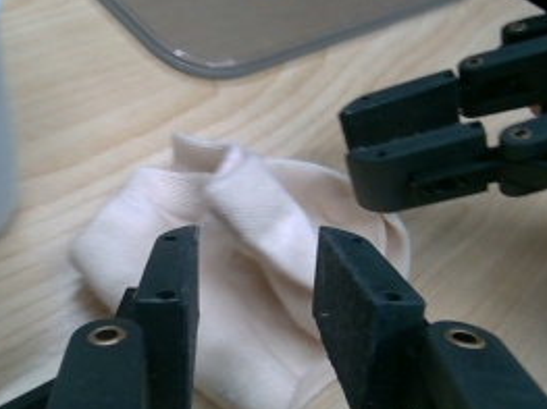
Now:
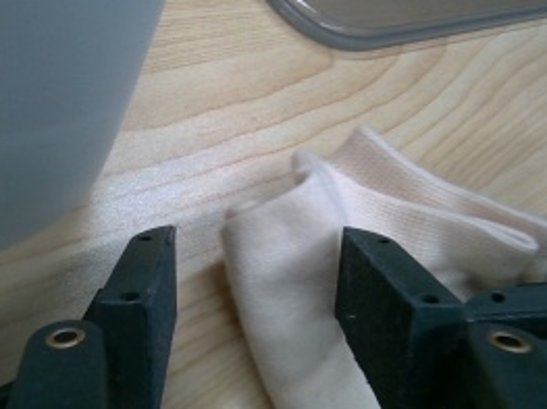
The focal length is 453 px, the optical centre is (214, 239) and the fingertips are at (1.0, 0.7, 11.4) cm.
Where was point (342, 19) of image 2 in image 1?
[223, 56]
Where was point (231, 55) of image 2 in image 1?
[126, 103]
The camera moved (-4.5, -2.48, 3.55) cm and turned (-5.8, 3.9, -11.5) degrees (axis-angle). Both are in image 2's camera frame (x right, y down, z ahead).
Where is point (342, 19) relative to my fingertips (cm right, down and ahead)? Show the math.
Match in image 1: (223, 56)
Lens distortion: small
Corrected for the turn = (223, 56) rotated by (5.8, -3.9, 11.5) degrees = (235, 4)
Parallax in x = 235 - 342 = -107 px
Pixels from centre = 235 - 214 = 21 px
Depth = (focal length × move right - pixels from centre × move ahead) / parallax = (453 × (-4.5) - 21 × 3.55) / (-107) = (-2038.5 - 74.55) / (-107) = -2113.05 / (-107) = 19.7 cm
Right of the camera = (x - centre x) × depth / focal length = (342 - 214) × 19.7 / 453 = 5.6 cm
Down from the camera = (y - centre y) × depth / focal length = (19 - 239) × 19.7 / 453 = -9.6 cm
From the fingertips = (right, down, depth) - fingertips = (5.6, -9.6, 19.7) - (1.0, 0.7, 11.4) = (4.6, -10.3, 8.3) cm
Between the fingers? no
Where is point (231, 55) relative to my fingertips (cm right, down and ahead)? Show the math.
Match in image 1: (126, 103)
Lens distortion: small
Corrected for the turn = (126, 103) rotated by (5.8, -3.9, 11.5) degrees = (125, 30)
Parallax in x = 125 - 231 = -106 px
Pixels from centre = 125 - 214 = -89 px
Depth = (focal length × move right - pixels from centre × move ahead) / parallax = (453 × (-4.5) - (-89) × 3.55) / (-106) = (-2038.5 - (-315.95)) / (-106) = -1722.55 / (-106) = 16.3 cm
Right of the camera = (x - centre x) × depth / focal length = (231 - 214) × 16.3 / 453 = 0.6 cm
Down from the camera = (y - centre y) × depth / focal length = (55 - 239) × 16.3 / 453 = -6.6 cm
From the fingertips = (right, down, depth) - fingertips = (0.6, -6.6, 16.3) - (1.0, 0.7, 11.4) = (-0.4, -7.3, 4.9) cm
Between the fingers? no
